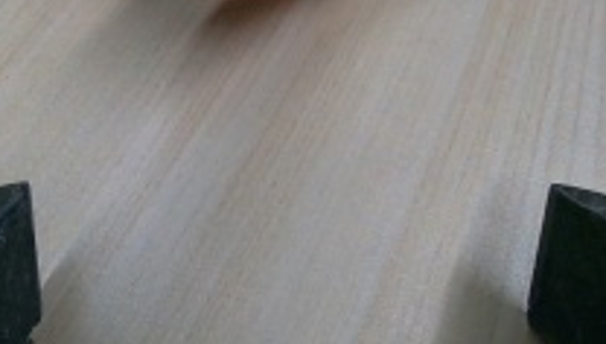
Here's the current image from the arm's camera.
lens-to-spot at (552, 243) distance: 88 mm.
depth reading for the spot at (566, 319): 86 mm.
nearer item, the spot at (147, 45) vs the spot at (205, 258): The spot at (205, 258).
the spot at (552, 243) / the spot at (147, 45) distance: 83 mm.
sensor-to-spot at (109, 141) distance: 114 mm.
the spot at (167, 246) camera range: 106 mm.
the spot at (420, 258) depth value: 111 mm.
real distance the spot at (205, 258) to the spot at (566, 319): 55 mm.
